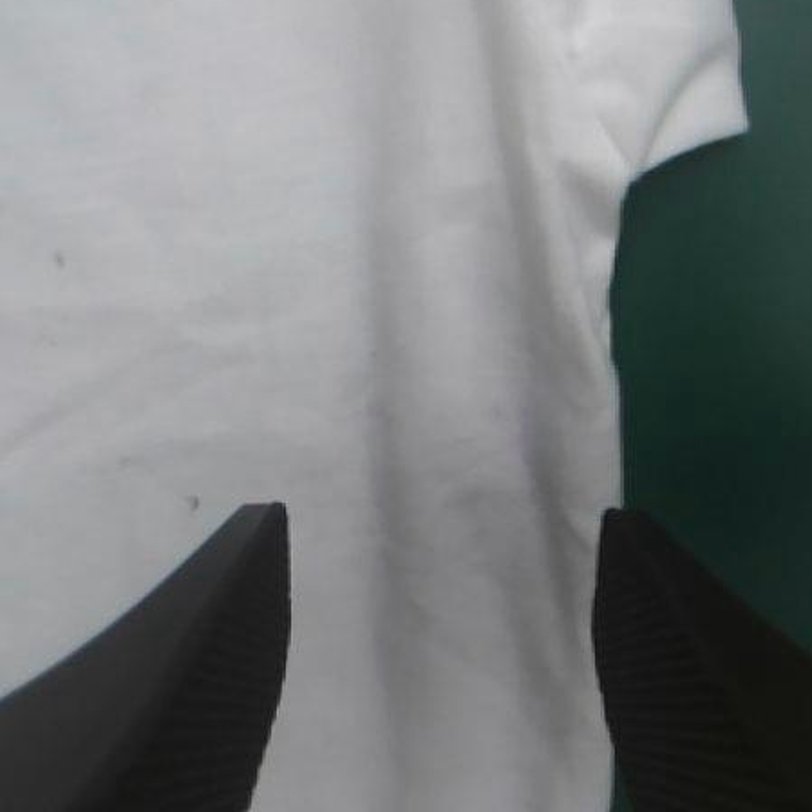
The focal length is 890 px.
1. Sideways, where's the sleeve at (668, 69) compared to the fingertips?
Right 0.035m
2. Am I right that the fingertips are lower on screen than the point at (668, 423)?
Yes
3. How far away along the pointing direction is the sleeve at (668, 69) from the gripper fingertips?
0.043m
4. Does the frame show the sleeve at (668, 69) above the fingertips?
Yes
